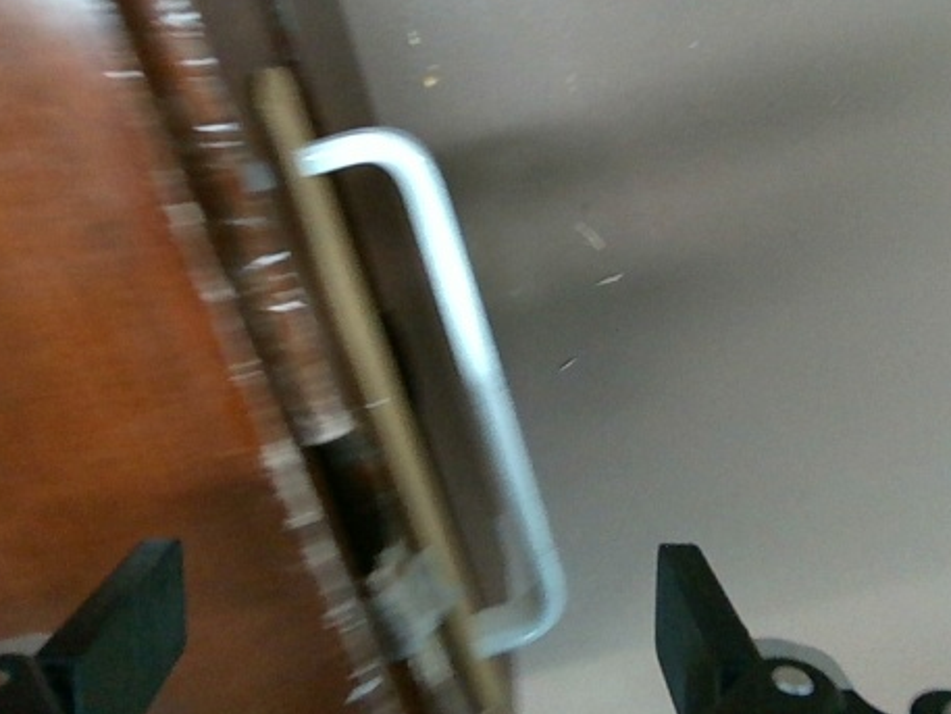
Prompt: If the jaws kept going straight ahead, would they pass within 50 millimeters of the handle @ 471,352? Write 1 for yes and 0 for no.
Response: 1

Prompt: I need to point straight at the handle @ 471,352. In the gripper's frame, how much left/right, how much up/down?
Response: 10 millimeters right, 28 millimeters up

